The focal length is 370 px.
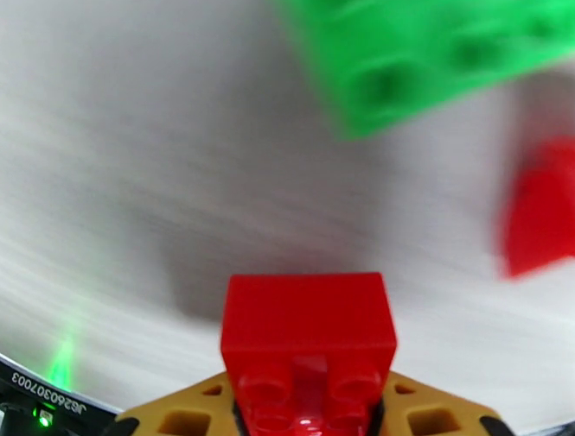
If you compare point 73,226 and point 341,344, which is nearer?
point 341,344

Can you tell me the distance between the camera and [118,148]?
0.247 ft

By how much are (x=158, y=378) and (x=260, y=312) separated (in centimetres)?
8.3

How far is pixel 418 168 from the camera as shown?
0.082 meters

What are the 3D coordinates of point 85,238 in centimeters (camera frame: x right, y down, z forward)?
(-5.5, 0.6, 8.7)

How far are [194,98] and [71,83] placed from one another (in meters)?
0.030

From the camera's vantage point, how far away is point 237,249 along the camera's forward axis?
92 mm

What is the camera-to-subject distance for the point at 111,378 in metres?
0.124

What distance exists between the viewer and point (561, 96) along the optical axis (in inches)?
2.83

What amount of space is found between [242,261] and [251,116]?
0.038 meters

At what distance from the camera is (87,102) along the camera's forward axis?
69 mm

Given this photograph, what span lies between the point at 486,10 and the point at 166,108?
0.065m

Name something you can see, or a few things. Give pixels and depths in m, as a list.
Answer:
- small red studded plastic brick (308, 342): 0.062 m

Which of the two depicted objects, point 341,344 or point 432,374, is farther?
point 432,374

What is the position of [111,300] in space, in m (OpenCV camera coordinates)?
(-0.054, 0.025, 0.100)

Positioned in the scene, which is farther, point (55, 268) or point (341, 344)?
point (55, 268)

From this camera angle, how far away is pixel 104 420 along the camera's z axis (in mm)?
137

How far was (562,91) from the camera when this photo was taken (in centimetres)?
7.1
